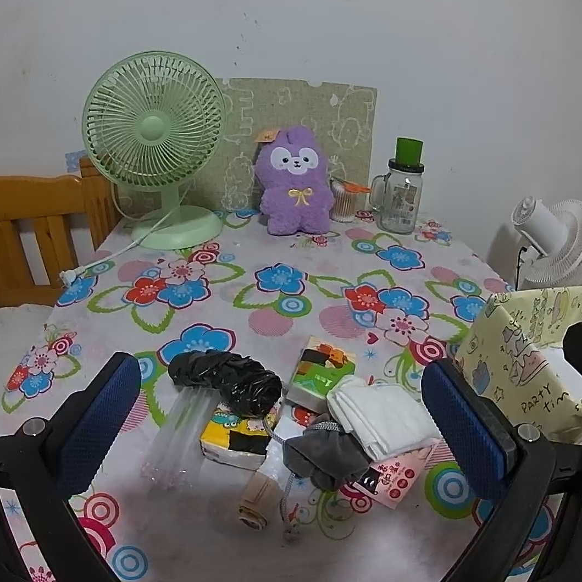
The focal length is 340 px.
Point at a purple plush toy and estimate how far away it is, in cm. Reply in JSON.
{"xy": [292, 166], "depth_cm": 60.3}
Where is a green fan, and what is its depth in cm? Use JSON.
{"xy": [152, 123], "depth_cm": 41.2}
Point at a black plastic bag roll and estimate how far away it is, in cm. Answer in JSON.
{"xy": [247, 387], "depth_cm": 24.0}
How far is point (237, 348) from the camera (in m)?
0.352
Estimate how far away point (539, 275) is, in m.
0.693
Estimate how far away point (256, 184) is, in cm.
71.6
